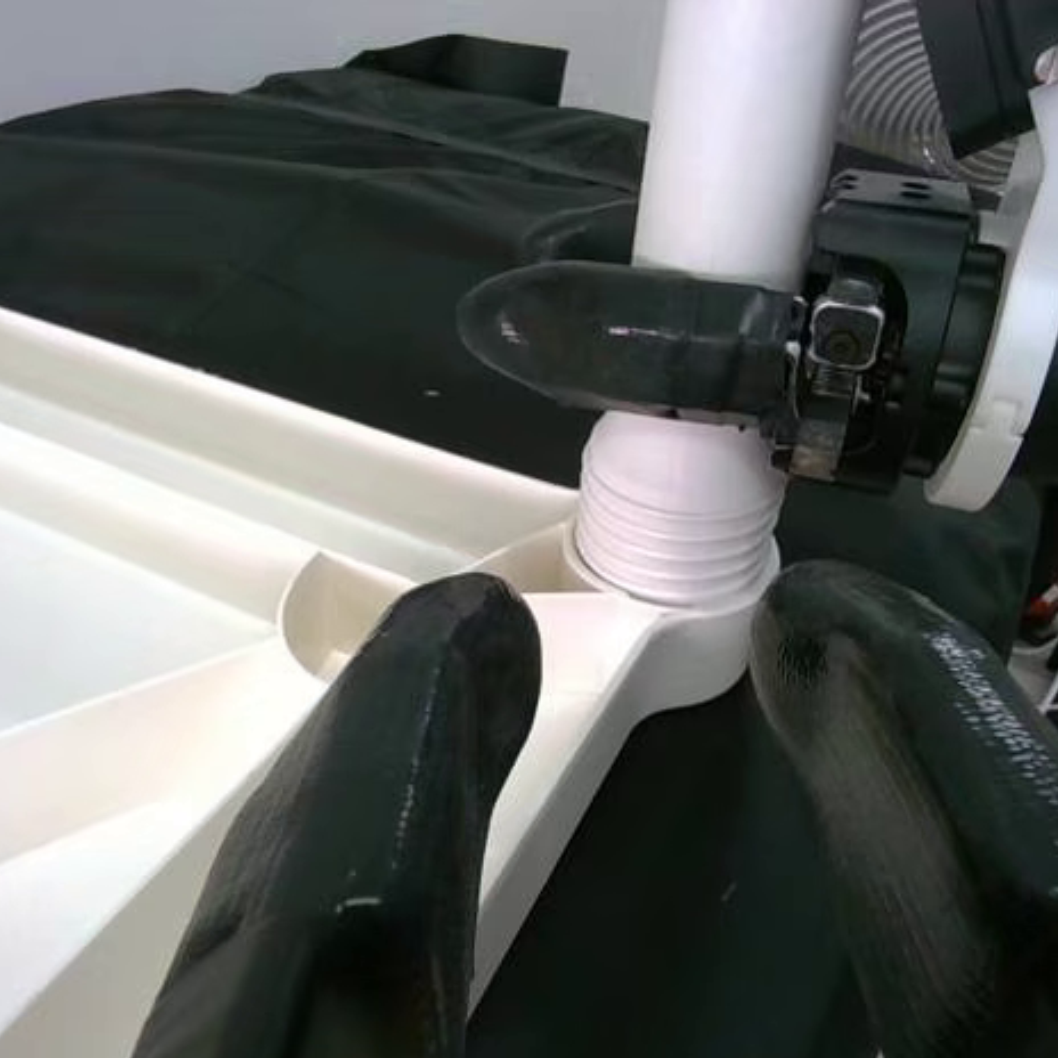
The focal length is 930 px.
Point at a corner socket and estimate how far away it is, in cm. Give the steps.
Position in the image: (676, 536)
Opposite edges: (581, 501), (773, 525)
Size in pixels = sqrt((773 - 581)**2 + (525 - 501)**2) = 193 px
Real size ~ 4.6 cm
Distance = focal length * real size / size in pixels = 930 * 4.6 / 193 = 22.2 cm
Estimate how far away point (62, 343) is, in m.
0.288
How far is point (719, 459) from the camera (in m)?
0.204
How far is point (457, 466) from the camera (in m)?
0.251
